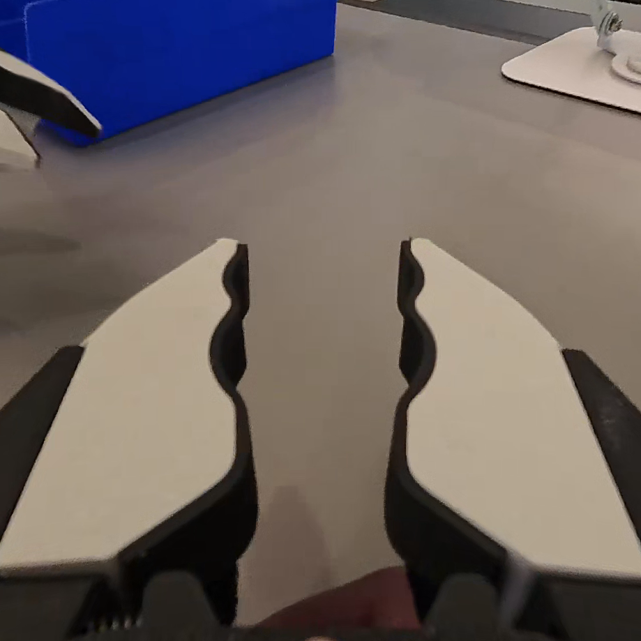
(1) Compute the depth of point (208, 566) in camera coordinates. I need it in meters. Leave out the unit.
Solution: 0.08
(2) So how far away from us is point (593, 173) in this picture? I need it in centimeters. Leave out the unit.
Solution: 34
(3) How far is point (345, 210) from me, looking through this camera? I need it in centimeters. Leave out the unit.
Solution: 33
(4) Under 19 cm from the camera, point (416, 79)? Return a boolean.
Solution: false
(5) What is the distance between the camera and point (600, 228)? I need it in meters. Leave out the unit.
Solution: 0.30
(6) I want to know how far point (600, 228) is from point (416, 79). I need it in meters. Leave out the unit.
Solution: 0.24
